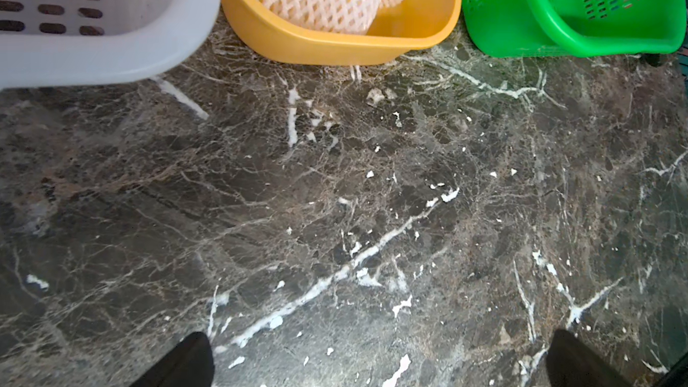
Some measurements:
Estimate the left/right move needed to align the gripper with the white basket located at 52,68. It comes to 0.093 m left.
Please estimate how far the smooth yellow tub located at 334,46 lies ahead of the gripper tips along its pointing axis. 0.138 m in the pointing direction.
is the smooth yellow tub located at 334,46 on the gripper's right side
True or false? False
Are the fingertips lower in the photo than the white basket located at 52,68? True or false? True.
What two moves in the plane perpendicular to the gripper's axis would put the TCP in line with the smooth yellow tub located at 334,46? Move 0.024 m left and 0.050 m up.
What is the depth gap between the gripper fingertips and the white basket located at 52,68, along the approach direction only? I'd say 0.036 m.
